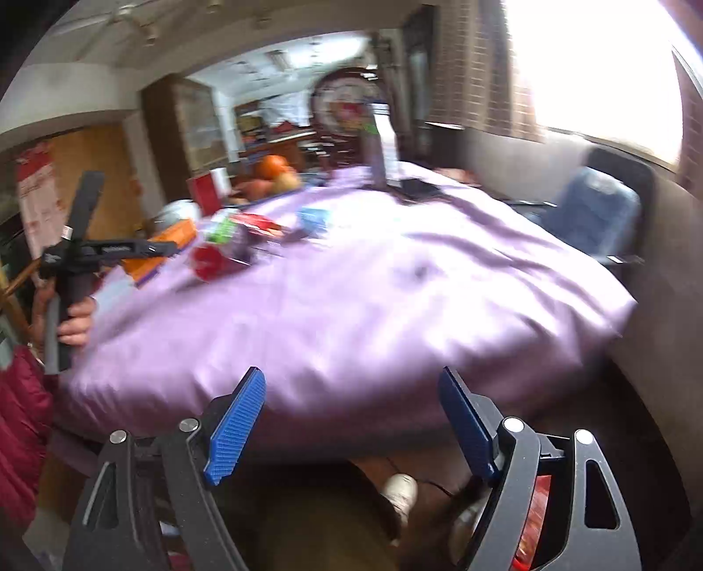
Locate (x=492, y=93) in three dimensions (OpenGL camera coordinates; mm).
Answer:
(615, 864, -862)

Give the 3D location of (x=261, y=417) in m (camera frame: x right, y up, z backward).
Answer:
(-0.065, -0.094, -0.172)

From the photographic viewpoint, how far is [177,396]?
17.9 centimetres

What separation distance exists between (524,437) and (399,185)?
0.597 m

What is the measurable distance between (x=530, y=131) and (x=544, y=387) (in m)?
1.220

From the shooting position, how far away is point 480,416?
0.074 m

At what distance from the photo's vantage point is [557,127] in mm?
805

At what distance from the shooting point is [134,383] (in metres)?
0.188

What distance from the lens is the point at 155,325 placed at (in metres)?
0.277

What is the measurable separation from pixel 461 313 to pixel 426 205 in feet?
1.068

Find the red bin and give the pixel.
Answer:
(534, 519)

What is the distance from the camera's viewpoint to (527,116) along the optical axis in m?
0.837

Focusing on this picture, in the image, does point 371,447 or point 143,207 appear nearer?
point 371,447

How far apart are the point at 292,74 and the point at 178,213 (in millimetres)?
4581

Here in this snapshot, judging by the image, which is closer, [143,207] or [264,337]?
[264,337]

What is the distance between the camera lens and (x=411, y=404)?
0.176 m

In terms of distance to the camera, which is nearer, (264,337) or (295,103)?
(264,337)

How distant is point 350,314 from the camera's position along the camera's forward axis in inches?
9.10
